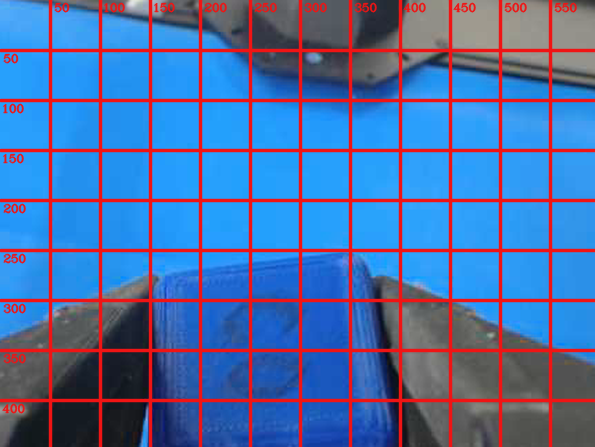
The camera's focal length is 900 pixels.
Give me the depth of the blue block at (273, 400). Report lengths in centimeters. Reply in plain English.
The camera sees the blue block at (273, 400) at a depth of 13.0 cm.
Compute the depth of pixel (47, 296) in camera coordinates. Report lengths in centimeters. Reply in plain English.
The distance between the lens and pixel (47, 296) is 52.0 cm.
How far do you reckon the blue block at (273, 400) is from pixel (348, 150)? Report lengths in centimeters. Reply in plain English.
As the crow flies, the blue block at (273, 400) to pixel (348, 150) is 52.6 cm.
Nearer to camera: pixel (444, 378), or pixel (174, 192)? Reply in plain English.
Between pixel (174, 192) and pixel (444, 378), the nearer to the camera turns out to be pixel (444, 378).
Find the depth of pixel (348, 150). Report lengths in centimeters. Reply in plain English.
The picture puts pixel (348, 150) at a depth of 64.8 cm.
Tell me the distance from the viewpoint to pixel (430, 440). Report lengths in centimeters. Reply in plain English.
Pixel (430, 440) sits 12.5 cm from the camera.
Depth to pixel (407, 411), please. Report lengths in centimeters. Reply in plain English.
Along the camera's viewing axis, pixel (407, 411) is 13.3 cm out.
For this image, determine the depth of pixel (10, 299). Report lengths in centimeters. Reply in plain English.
In this image, the depth of pixel (10, 299) is roughly 51.4 cm.
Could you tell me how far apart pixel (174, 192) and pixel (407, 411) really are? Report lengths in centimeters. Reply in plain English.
The direct distance between pixel (174, 192) and pixel (407, 411) works out to 47.3 cm.
